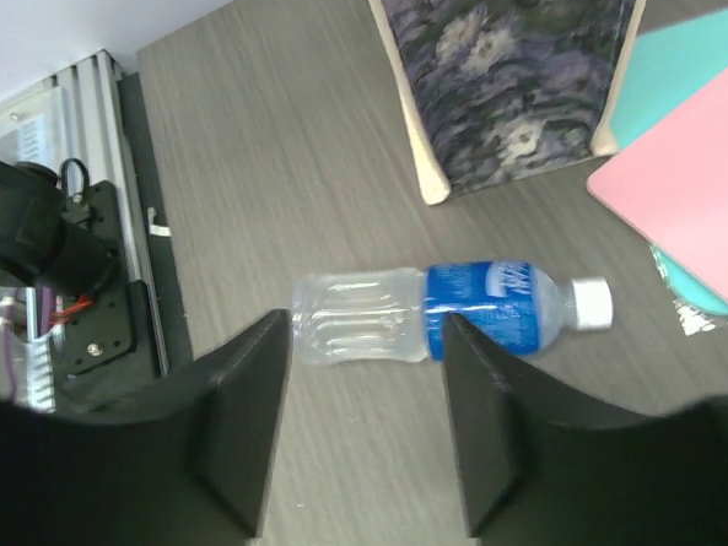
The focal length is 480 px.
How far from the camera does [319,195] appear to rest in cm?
44.1

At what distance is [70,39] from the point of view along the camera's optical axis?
0.582 m

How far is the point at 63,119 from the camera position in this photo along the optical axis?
573 mm

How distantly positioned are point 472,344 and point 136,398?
70mm

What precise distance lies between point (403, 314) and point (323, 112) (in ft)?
0.743

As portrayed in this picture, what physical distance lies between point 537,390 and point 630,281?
0.305m

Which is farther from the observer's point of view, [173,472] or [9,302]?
[9,302]

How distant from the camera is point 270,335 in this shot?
125 mm

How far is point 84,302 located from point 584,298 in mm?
429

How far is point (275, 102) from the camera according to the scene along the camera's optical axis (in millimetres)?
497

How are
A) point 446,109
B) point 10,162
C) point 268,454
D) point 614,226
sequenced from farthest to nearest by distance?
point 10,162
point 614,226
point 446,109
point 268,454

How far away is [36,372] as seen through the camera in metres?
0.455

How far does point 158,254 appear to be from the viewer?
0.487 metres

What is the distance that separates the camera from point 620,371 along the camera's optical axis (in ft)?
1.060

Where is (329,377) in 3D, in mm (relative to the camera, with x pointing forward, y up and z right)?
(378, -81, -27)

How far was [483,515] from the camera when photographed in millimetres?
97

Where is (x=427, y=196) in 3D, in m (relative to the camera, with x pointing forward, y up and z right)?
(0.404, 0.064, 0.054)

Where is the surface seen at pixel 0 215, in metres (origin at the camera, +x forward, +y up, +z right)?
(0.347, 0.042, -0.262)

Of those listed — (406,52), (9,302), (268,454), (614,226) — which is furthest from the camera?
(9,302)

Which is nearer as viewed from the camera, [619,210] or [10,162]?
[619,210]

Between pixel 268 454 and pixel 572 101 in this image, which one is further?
pixel 572 101

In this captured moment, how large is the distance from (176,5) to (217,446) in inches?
25.23

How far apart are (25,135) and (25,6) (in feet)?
0.470
